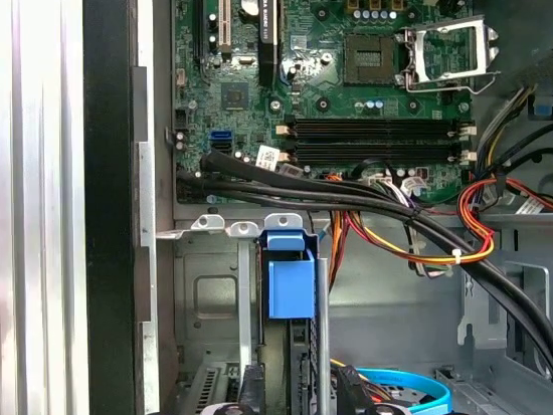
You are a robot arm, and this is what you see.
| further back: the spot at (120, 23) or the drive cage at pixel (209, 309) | the drive cage at pixel (209, 309) |
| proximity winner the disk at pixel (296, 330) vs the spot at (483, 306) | the disk at pixel (296, 330) |
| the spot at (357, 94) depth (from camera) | 32.9 centimetres |
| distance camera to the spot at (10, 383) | 32.6 centimetres |
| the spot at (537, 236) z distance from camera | 25.7 centimetres |
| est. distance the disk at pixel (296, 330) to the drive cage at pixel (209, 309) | 16.1 centimetres |
